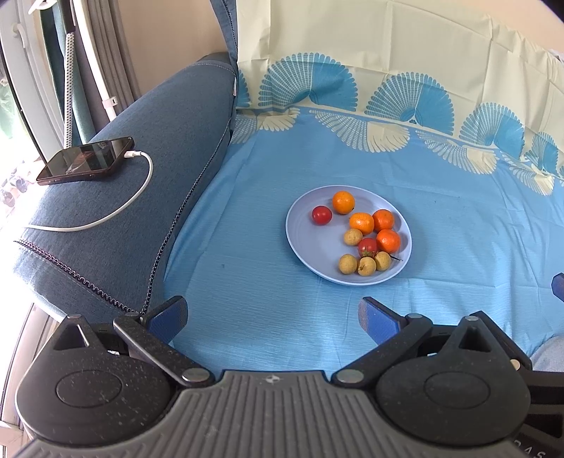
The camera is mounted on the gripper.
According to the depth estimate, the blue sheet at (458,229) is 401 mm from the camera.
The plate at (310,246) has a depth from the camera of 381 mm.
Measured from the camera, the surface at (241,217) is 427 mm away.
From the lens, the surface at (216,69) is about 560 mm away.
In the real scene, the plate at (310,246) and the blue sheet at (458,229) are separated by 289 mm, point to point.
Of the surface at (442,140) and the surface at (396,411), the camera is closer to the surface at (396,411).
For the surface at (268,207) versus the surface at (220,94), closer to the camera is the surface at (268,207).
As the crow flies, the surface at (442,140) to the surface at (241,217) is 584 mm.
